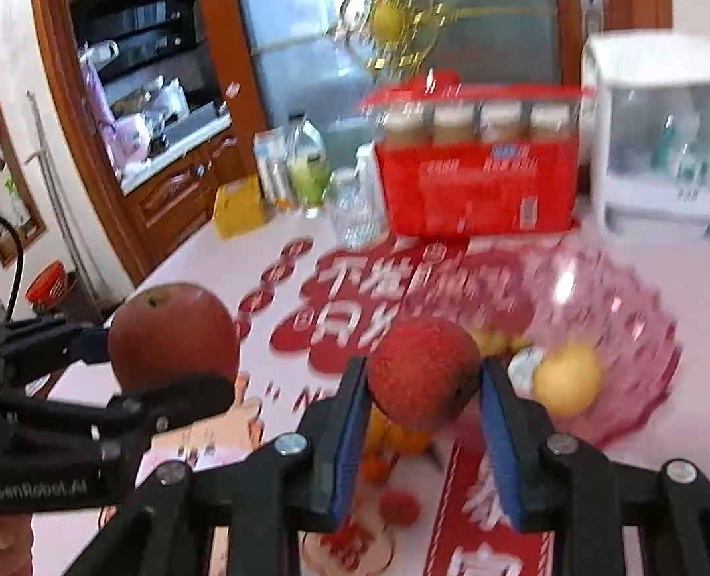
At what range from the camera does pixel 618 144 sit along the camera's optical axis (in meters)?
0.410

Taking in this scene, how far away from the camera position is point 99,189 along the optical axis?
3.928ft

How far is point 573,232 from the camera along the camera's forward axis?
544 mm

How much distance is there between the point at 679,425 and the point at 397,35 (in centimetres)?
70.8

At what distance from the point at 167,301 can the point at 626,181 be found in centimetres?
51.7

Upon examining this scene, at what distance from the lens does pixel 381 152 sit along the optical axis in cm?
55.0

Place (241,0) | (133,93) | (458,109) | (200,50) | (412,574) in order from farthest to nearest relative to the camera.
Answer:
(200,50) > (133,93) > (241,0) > (458,109) > (412,574)

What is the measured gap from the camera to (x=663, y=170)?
399mm

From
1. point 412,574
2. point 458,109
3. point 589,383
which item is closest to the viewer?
point 412,574

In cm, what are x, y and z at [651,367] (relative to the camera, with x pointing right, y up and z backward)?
(25.8, -7.7, -28.6)

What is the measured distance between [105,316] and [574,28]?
1.905m

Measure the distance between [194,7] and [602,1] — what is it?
2.389 meters

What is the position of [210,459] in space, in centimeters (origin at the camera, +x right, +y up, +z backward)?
(-16.3, -18.5, -39.5)

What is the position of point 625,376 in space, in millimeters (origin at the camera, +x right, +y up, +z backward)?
(246, -87, -309)

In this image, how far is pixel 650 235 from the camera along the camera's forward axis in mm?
467

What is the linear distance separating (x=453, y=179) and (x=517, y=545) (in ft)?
1.490

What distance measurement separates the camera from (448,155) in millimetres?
516

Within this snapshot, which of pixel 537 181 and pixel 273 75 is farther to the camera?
pixel 273 75

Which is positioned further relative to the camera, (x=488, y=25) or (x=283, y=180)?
(x=283, y=180)

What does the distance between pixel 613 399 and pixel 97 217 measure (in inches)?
61.91

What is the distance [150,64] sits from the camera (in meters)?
1.810

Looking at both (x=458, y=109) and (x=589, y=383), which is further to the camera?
(x=458, y=109)

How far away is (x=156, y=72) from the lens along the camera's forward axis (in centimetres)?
186.9
